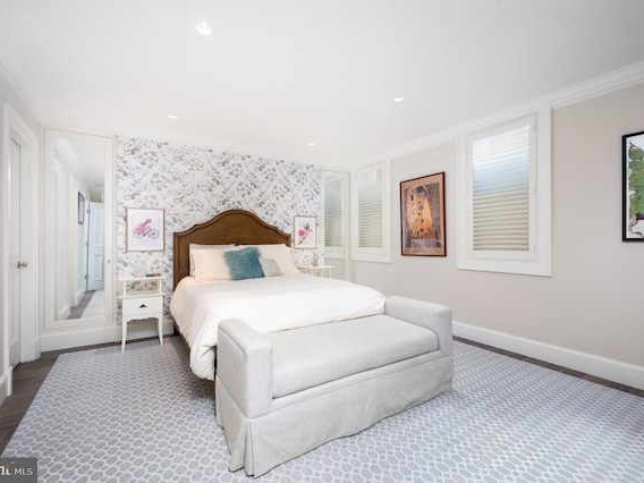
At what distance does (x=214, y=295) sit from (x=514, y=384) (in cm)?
254

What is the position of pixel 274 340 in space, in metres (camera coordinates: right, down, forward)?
(-0.31, 0.66, 2.05)

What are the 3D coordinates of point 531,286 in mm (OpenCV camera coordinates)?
(2103, 450, 3098)

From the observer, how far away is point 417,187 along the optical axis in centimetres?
425

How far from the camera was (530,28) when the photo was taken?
2.00 m

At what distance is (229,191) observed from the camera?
428cm

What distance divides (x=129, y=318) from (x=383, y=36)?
136 inches

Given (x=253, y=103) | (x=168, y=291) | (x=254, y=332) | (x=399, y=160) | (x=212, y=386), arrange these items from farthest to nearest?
(x=399, y=160) → (x=168, y=291) → (x=253, y=103) → (x=212, y=386) → (x=254, y=332)

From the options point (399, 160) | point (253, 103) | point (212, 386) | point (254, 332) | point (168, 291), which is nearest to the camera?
point (254, 332)

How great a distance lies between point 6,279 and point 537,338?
15.1 feet

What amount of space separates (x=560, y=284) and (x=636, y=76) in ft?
5.85

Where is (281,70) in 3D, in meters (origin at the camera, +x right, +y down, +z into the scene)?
(-0.33, -1.38, 2.48)

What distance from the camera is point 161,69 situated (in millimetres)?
2466

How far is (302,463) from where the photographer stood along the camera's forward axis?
1626 millimetres

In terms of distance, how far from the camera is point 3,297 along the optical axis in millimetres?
2251

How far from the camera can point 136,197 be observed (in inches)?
145

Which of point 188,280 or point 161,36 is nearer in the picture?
point 161,36

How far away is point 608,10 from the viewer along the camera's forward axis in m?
1.84

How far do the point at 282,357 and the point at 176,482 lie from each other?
74 centimetres

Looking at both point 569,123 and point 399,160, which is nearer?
point 569,123

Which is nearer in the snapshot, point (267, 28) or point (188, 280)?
point (267, 28)

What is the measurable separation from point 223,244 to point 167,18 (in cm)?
266

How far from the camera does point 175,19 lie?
6.25 ft
